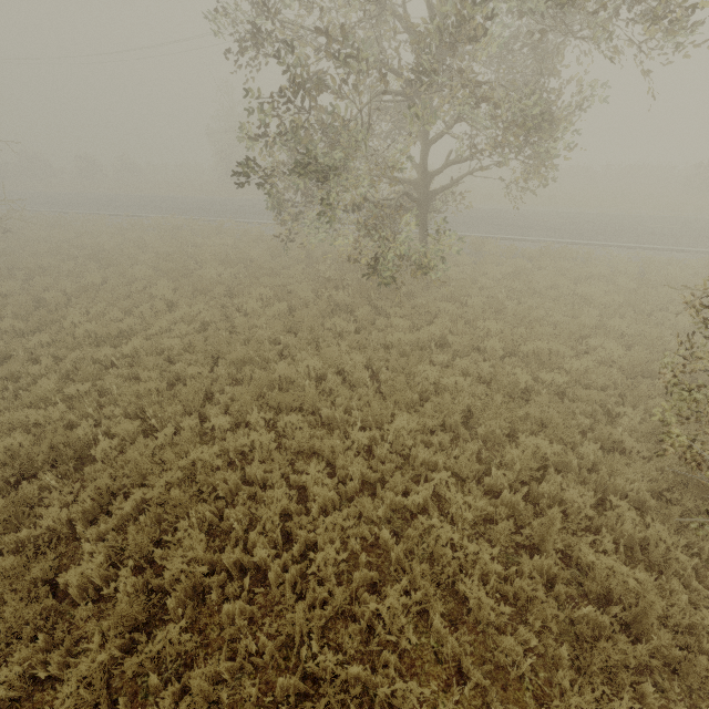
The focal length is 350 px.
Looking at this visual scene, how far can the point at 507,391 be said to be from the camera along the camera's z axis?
7.47 meters

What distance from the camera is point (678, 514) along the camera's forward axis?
483cm

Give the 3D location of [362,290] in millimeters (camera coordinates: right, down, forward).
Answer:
(260, -1992, 11086)

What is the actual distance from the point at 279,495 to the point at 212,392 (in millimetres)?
3537

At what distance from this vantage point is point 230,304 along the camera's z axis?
1145 cm

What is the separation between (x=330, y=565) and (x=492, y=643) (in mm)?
2062

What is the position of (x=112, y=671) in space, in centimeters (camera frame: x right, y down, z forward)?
(-238, 312, 348)

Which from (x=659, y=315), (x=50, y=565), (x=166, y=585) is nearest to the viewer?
(x=166, y=585)

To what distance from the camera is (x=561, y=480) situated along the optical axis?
5539 millimetres

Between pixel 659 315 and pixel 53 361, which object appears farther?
pixel 659 315

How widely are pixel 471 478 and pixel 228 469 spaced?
390 centimetres

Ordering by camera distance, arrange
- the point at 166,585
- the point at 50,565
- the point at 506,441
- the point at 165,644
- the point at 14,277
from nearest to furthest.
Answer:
the point at 165,644
the point at 166,585
the point at 50,565
the point at 506,441
the point at 14,277

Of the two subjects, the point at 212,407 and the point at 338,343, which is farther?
the point at 338,343

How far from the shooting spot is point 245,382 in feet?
24.9

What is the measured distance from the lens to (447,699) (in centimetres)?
362

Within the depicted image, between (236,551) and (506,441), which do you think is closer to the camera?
(236,551)

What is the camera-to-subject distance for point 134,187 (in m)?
33.8

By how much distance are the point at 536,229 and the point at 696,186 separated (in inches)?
761

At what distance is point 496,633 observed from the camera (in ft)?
12.7

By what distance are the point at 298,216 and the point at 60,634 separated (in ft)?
36.5
